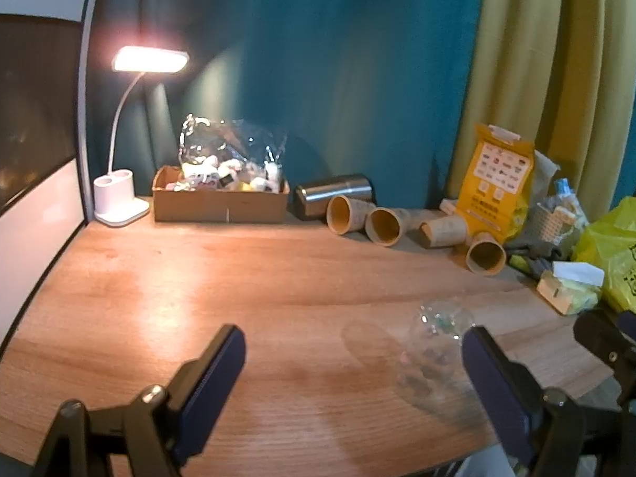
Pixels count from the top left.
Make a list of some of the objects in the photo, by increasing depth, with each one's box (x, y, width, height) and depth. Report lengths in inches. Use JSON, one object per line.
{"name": "white desk lamp", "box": [93, 46, 95, 181], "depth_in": 18.8}
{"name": "cardboard box", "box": [152, 166, 137, 57], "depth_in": 20.5}
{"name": "clear plastic bag", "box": [174, 114, 112, 79], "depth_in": 22.6}
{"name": "brown paper cup", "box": [466, 232, 40, 44], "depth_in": 23.4}
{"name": "brown paper cup", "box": [420, 214, 47, 34], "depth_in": 23.8}
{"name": "silver metal tumbler", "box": [293, 174, 82, 46], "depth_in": 23.9}
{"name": "brown paper cup", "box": [365, 208, 72, 39], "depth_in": 24.1}
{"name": "brown paper cup", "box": [326, 195, 50, 40], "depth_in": 24.2}
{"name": "yellow paper bag", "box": [456, 124, 78, 119], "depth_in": 25.3}

